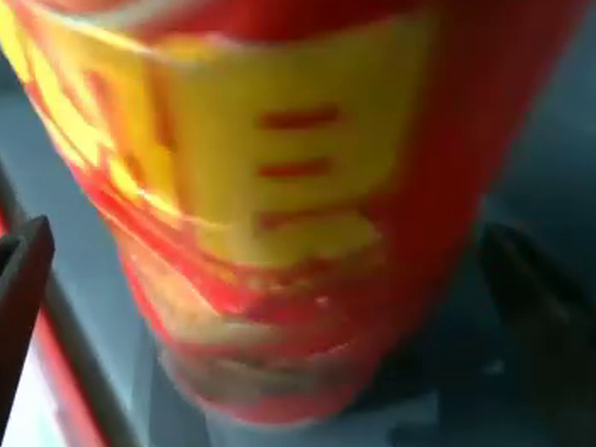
How far away does the spot at [5, 204] sit from the point where this was shot? Answer in millimeters. Answer in a sentence.
Relative to the camera, the spot at [5, 204] sits at a depth of 190 millimeters.
How far away does the spot at [0, 400] sit from the point where this was shot? Answer in millimeters. Answer in a sentence.
Relative to the camera, the spot at [0, 400] sits at a depth of 87 millimeters.
How far away does the spot at [19, 148] sit from the point where this was shot? Answer in millimeters. Answer in a sentence.
Relative to the camera, the spot at [19, 148] sits at a depth of 206 millimeters.
How far away does the spot at [116, 393] sit from the point where this was shot? Answer in millimeters. Answer in a sentence.
Relative to the camera, the spot at [116, 393] sits at a depth of 162 millimeters.
How far away does the spot at [394, 434] sit from the point where this was shot? Answer in millimeters. Answer in a sentence.
Relative to the camera, the spot at [394, 434] sits at a depth of 158 millimeters.
How far away does the spot at [44, 158] sit from the point where this was shot? Answer in millimeters. Answer in a sentence.
Relative to the camera, the spot at [44, 158] sits at a depth of 205 millimeters.
Distance from the spot at [19, 148] to the spot at [0, 400]? Answer in millimeters. Answer in a sentence.
The distance separating the spot at [0, 400] and the spot at [19, 148] is roughly 144 millimeters.
